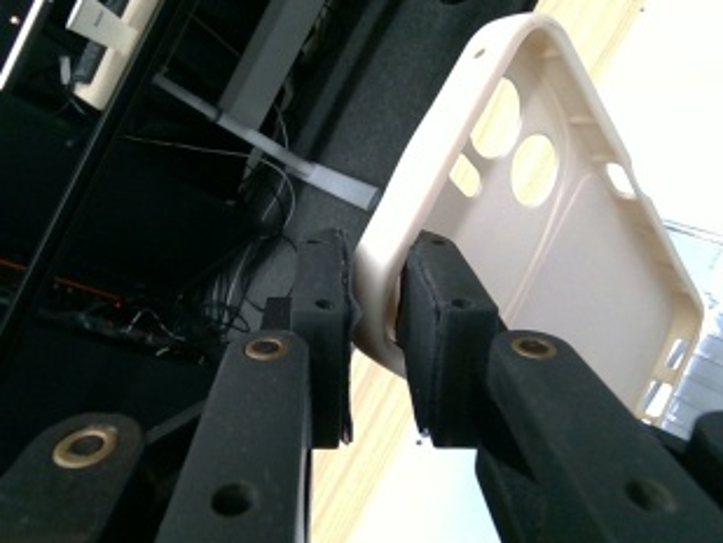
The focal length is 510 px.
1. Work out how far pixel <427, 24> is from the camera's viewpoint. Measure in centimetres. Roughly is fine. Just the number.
148
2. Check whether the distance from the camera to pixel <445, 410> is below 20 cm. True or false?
True
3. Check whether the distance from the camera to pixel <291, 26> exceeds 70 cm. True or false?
True
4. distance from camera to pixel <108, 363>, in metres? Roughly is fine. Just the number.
1.24
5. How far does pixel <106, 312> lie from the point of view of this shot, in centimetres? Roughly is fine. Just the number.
154
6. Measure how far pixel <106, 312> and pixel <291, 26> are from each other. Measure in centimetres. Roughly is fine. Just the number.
101
